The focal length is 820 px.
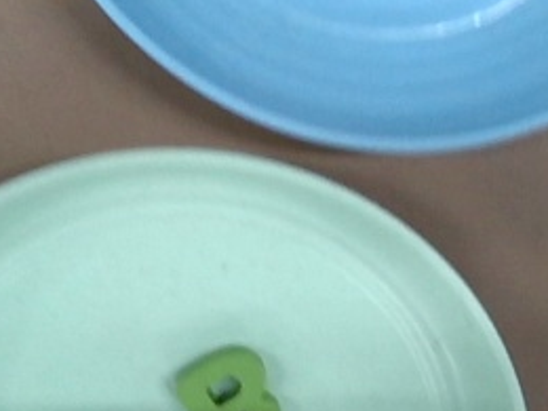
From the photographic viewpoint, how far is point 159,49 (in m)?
0.193

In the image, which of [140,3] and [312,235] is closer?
[140,3]

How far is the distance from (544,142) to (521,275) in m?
0.039

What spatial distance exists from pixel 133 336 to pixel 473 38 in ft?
0.403

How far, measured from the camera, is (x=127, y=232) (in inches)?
8.72

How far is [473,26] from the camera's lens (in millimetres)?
219

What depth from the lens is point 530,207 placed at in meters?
0.235

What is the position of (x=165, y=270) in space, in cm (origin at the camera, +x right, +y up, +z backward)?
(-3.0, -1.8, -22.6)

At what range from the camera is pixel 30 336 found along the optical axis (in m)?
0.227

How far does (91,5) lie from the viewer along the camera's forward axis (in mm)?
218

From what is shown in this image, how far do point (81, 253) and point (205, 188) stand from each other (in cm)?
3.9

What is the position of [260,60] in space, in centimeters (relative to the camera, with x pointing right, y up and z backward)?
(-0.3, 3.6, -20.8)

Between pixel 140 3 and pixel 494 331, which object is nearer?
pixel 140 3

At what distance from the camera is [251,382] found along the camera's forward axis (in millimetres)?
225

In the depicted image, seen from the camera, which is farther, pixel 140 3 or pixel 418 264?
pixel 418 264

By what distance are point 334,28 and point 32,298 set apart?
0.357 ft

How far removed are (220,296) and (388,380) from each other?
5.5cm

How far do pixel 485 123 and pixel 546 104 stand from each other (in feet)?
0.054

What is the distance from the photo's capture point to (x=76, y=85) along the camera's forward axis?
0.221 metres

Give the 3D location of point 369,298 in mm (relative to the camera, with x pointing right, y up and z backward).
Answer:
(27, -26, -228)

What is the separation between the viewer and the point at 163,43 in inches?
7.68
